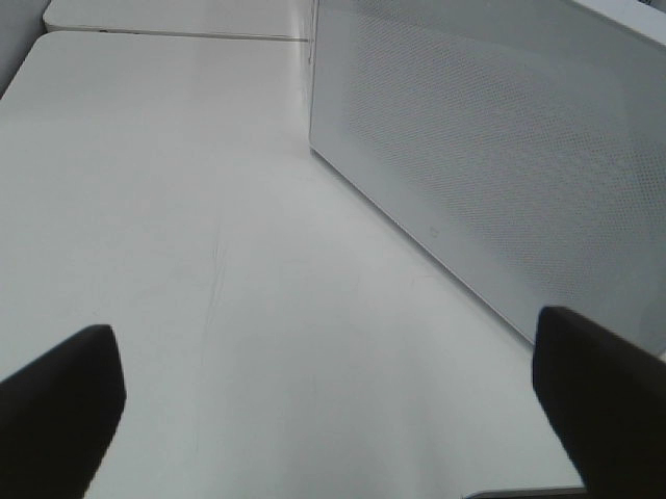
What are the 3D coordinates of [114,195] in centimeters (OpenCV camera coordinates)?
(-21.5, -3.1, 51.4)

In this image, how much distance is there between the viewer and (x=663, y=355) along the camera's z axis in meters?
0.335

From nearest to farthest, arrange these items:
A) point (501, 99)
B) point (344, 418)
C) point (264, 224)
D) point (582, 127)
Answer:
point (582, 127) → point (501, 99) → point (344, 418) → point (264, 224)

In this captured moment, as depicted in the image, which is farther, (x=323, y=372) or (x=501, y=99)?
(x=323, y=372)

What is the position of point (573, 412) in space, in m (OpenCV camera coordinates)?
(0.050, 0.038, 0.106)

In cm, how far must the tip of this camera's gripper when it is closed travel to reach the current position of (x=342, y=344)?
31.1

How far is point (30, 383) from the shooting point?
91 millimetres

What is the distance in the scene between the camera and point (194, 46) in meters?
0.701

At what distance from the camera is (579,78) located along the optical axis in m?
0.294

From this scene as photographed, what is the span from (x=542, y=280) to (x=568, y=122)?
128 mm

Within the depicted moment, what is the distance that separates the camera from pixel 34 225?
484 millimetres

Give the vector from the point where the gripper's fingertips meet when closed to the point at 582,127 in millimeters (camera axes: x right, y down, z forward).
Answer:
(148, -90, 185)

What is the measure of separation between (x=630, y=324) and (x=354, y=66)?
0.285 metres

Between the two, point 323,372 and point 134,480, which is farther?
point 323,372

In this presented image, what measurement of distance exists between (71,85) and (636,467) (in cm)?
68.4

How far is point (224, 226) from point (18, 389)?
1.356 feet

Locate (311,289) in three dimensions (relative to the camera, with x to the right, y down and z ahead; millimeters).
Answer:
(-17, 56, 457)

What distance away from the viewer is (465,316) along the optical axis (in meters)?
0.450

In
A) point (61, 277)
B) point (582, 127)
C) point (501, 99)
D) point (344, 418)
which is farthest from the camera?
point (61, 277)

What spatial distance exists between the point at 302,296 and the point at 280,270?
0.112ft

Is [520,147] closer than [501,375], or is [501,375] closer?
[520,147]

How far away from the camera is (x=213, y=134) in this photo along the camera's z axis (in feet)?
1.919

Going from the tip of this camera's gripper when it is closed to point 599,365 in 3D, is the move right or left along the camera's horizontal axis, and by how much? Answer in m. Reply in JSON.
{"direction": "right", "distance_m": 0.050}

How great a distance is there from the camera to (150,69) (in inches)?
25.97

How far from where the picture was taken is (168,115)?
23.68 inches

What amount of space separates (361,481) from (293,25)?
621 millimetres

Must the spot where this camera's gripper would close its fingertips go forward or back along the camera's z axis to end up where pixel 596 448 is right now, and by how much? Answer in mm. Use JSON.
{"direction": "back", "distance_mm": 22}
